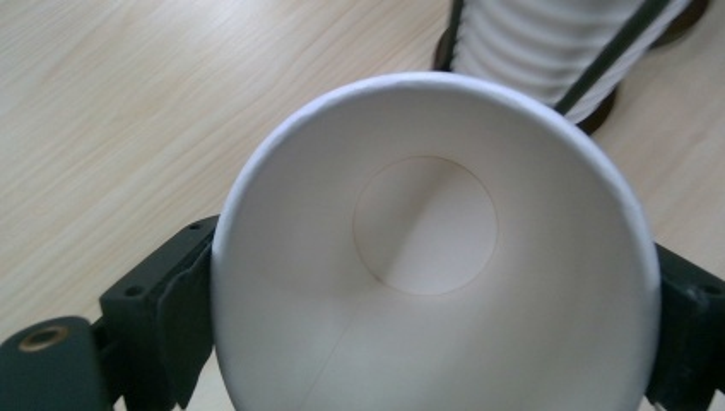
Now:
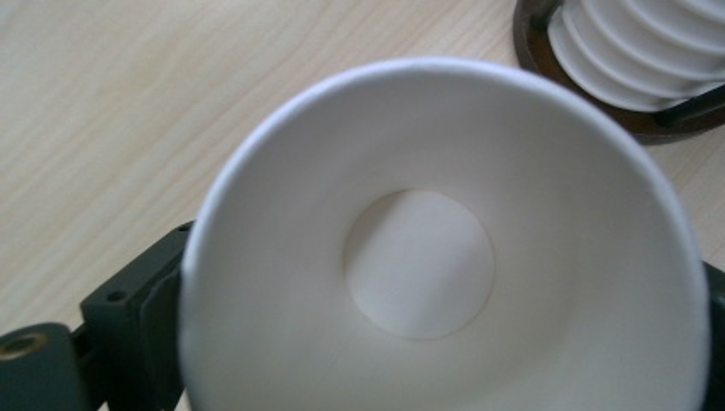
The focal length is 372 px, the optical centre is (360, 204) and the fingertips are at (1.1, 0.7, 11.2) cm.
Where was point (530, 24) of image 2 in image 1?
[446, 55]
